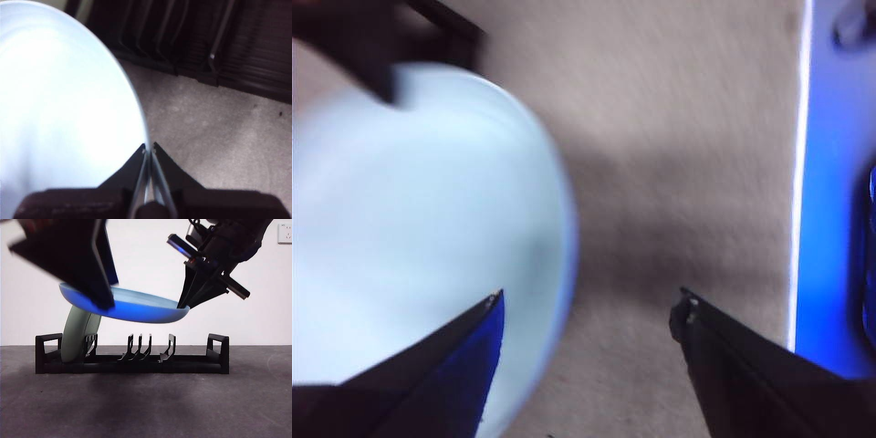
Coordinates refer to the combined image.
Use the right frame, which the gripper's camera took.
For this frame, decide whether the end effector is aligned with the blue plate at (412, 229) to within 5 centimetres. (yes/no) -> No
In the direction the gripper is pointing, how far off is the blue plate at (412, 229)? -> About 12.3 centimetres
